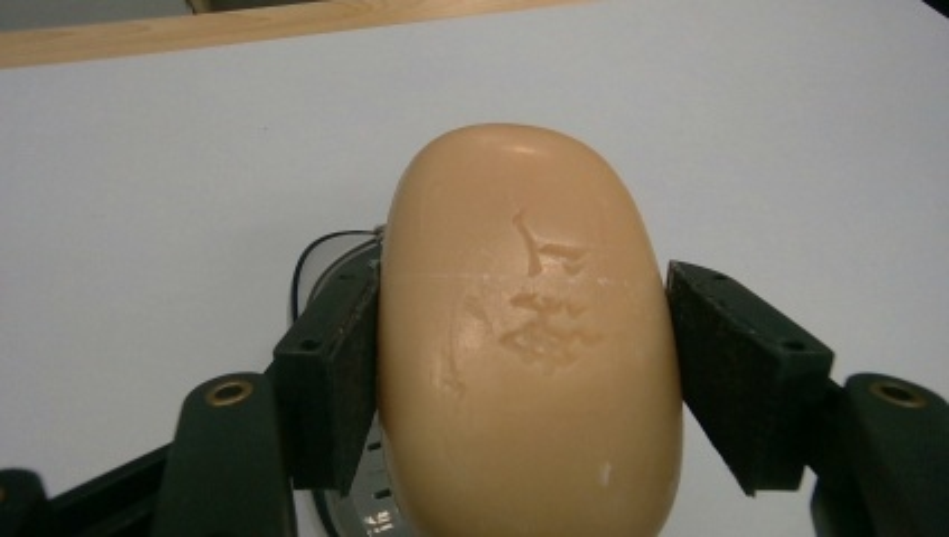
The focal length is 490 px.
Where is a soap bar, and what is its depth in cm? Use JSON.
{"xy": [531, 399], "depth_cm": 7.5}
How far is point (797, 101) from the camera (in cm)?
35.6
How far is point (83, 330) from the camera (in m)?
0.215
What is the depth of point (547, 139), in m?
0.099
